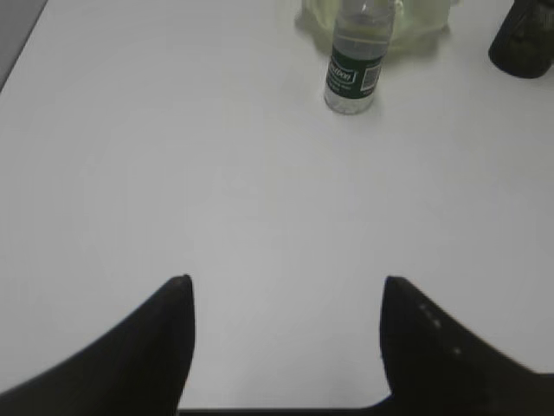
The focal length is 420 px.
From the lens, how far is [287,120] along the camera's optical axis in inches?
19.20

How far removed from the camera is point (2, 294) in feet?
1.165

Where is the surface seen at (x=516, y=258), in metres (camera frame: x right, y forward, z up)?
(0.222, 0.399, -0.061)

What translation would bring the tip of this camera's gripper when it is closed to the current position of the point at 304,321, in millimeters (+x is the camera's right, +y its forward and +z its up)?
(20, 234, -75)

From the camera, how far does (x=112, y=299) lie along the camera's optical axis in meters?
0.357

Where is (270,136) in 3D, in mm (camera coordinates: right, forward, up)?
(-7, 472, 62)

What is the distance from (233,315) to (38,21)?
480 mm

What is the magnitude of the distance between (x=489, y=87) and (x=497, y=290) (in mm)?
279

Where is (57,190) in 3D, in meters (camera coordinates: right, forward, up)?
(-0.213, 0.417, 0.002)

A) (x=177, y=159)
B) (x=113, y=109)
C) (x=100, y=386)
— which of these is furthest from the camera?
(x=113, y=109)

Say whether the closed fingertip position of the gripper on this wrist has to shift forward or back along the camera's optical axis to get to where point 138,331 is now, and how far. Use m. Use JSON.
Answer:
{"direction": "back", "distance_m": 0.033}

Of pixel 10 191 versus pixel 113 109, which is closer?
pixel 10 191

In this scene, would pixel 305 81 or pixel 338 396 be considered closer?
pixel 338 396

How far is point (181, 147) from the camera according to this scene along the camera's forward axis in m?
0.456

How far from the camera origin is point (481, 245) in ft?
1.328

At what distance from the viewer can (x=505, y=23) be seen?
54.6 cm

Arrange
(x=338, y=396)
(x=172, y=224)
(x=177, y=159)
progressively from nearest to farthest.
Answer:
(x=338, y=396)
(x=172, y=224)
(x=177, y=159)

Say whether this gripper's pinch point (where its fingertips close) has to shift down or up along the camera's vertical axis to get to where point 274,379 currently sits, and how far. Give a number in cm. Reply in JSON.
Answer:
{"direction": "down", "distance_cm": 11.1}

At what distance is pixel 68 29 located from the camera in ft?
1.835

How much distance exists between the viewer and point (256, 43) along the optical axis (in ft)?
1.851

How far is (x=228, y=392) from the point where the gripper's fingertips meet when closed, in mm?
236

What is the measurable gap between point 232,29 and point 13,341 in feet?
1.444

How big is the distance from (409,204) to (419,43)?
270mm

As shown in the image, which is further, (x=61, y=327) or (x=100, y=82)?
(x=100, y=82)

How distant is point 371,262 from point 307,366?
0.361 ft

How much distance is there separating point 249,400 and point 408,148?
0.303 meters

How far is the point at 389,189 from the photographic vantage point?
43.8 cm
